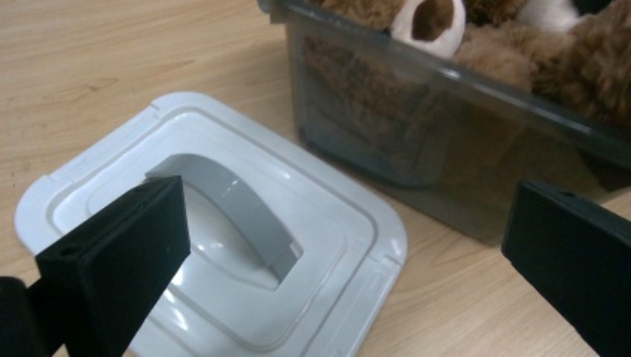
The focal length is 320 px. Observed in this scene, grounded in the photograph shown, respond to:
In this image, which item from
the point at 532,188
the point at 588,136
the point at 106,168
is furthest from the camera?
the point at 106,168

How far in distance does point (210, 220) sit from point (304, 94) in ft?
0.37

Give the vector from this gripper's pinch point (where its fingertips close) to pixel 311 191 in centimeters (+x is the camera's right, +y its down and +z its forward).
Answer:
(-1.3, 0.2, 13.5)

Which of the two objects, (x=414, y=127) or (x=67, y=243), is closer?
(x=67, y=243)

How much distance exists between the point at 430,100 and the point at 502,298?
0.492 feet

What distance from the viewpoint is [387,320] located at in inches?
8.14

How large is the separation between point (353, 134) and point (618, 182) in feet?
0.46

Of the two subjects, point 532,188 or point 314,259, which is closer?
point 532,188

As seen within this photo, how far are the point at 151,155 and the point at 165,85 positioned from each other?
0.09 metres

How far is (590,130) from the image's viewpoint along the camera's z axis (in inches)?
5.04

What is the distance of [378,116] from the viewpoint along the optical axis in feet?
0.66

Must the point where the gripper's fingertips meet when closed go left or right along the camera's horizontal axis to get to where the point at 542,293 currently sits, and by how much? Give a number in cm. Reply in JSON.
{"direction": "right", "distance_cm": 4.5}

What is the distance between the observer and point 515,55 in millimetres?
178

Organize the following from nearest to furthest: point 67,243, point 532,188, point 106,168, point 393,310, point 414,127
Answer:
point 67,243 → point 532,188 → point 414,127 → point 393,310 → point 106,168

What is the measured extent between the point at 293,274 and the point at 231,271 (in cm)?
4.1

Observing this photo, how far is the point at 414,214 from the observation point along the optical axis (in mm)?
250

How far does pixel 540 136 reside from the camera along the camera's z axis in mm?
144

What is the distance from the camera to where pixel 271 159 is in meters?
0.26

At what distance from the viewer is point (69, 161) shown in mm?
251

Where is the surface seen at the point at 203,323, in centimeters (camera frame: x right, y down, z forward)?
(-6.9, 8.8, 19.6)

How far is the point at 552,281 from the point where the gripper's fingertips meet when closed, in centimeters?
6.2

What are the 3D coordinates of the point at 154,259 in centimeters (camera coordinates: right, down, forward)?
(-3.7, 1.8, 7.3)

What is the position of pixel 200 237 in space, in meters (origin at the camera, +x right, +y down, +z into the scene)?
(-0.080, 0.041, 0.224)

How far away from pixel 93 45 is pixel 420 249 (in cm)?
37.1

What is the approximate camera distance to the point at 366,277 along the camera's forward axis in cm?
21.3

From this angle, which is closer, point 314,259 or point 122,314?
point 122,314

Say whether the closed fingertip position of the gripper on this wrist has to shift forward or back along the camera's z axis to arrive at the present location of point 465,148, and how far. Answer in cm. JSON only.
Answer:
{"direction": "forward", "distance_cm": 6.4}
